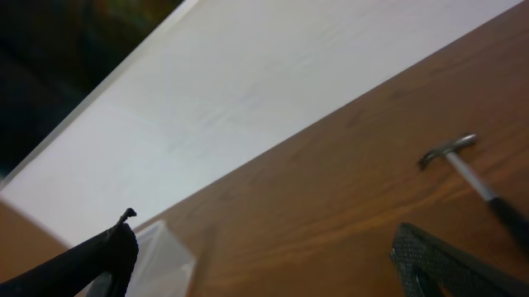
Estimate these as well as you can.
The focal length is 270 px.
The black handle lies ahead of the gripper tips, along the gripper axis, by 103 mm.
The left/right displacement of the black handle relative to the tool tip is 205 mm to the right.
